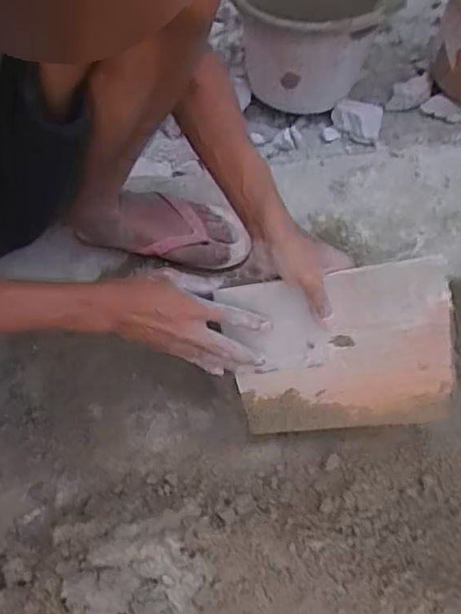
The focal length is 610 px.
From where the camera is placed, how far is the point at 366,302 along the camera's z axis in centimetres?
64.5

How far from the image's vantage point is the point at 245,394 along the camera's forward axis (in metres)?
0.731

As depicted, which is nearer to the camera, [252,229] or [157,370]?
[252,229]

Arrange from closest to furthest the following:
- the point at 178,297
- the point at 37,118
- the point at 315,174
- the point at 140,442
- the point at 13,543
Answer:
the point at 37,118, the point at 178,297, the point at 13,543, the point at 140,442, the point at 315,174

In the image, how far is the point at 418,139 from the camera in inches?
36.74

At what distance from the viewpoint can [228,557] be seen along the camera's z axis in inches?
26.82

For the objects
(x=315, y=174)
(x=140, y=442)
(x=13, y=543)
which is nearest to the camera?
(x=13, y=543)

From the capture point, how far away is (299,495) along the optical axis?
73.6 centimetres

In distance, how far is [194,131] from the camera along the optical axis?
68.4cm

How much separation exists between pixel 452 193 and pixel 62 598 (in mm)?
696

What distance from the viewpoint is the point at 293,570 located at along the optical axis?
0.656 m

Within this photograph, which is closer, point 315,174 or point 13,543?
point 13,543

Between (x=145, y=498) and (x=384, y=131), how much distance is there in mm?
677

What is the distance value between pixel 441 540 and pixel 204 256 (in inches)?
16.98

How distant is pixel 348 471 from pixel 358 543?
0.340 feet

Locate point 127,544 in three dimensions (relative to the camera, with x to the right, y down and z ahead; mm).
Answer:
(-114, 263, 651)

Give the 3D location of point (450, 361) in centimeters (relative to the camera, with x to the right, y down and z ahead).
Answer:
(23.2, 5.9, 65.9)

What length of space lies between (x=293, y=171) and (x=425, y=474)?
0.460 m

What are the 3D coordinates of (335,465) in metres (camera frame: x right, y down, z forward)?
(0.131, 0.200, 0.761)

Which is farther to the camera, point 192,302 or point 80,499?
point 80,499

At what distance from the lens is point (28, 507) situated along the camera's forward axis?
0.747 meters

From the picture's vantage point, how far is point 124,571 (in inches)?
25.01

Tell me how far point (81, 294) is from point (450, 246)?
475mm
